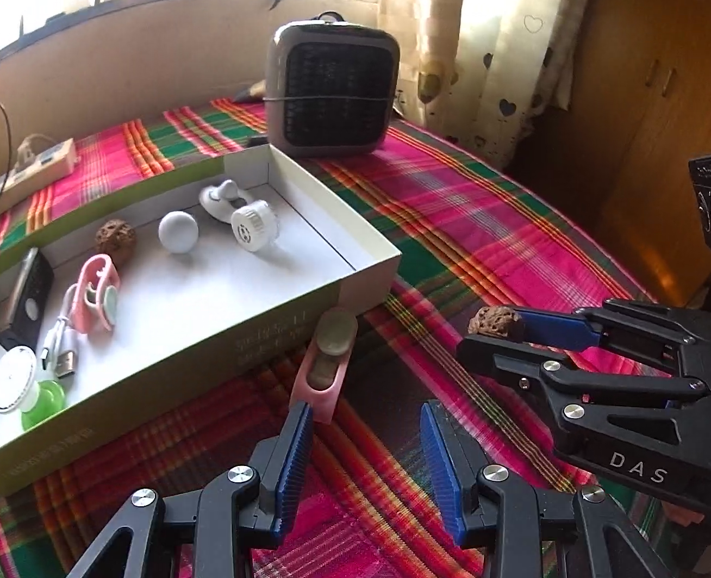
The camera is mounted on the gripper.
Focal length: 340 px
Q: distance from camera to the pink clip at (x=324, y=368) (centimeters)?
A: About 12.8 centimeters
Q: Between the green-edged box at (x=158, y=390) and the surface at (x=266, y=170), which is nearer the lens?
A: The green-edged box at (x=158, y=390)
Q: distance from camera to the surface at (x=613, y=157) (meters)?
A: About 0.644 meters
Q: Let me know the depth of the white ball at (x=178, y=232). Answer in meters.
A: About 0.173 meters
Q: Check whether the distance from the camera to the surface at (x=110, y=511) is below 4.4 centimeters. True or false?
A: False
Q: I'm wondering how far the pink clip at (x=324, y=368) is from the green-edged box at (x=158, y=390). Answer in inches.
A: About 2.6 inches
